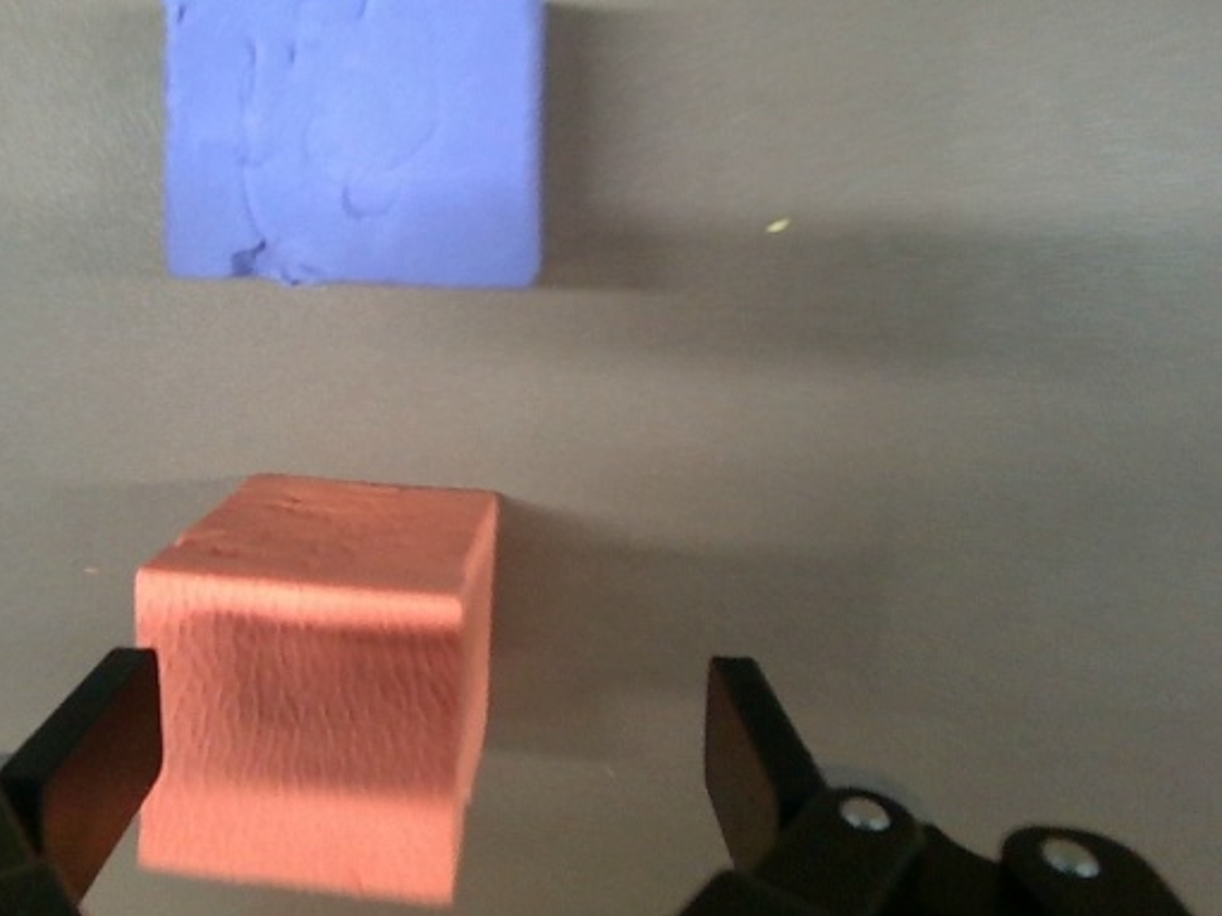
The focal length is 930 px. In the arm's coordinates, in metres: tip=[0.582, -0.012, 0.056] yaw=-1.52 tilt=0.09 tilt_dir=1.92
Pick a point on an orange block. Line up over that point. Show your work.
Orange block: pixel (319, 620)
Where the gripper would land: (434, 707)
Error right in the image ≈ -0.019 m
Error up in the image ≈ 0.017 m
Image right, in the arm's axes = (cos(yaw), sin(yaw)) = (cos(-1.52), sin(-1.52)) = (0.051, -0.999)
Image up, in the arm's axes = (-sin(yaw), cos(yaw)) = (0.999, 0.051)
Move = error right × image right + error up × image up = -0.019 × (0.051, -0.999) + 0.017 × (0.999, 0.051) = (0.016, 0.020) m
Goal = tip + move = (0.582, -0.012) + (0.016, 0.020) = (0.598, 0.008) m
Length of the move = √(0.016² + 0.020²) = 0.026 m
Lined up already (within 0.02 m)? 0.026 ≥ 0.02, so no
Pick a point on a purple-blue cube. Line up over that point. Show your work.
Purple-blue cube: pixel (355, 53)
Where the gripper would land: (434, 707)
Error right in the image ≈ -0.009 m
Error up in the image ≈ 0.113 m
Image right, in the arm's axes = (cos(yaw), sin(yaw)) = (cos(-1.52), sin(-1.52)) = (0.051, -0.999)
Image up, in the arm's axes = (-sin(yaw), cos(yaw)) = (0.999, 0.051)
Move = error right × image right + error up × image up = -0.009 × (0.051, -0.999) + 0.113 × (0.999, 0.051) = (0.112, 0.015) m
Goal = tip + move = (0.582, -0.012) + (0.112, 0.015) = (0.694, 0.003) m
Length of the move = √(0.112² + 0.015²) = 0.113 m
Lined up already (within 0.02 m)? 0.113 ≥ 0.02, so no
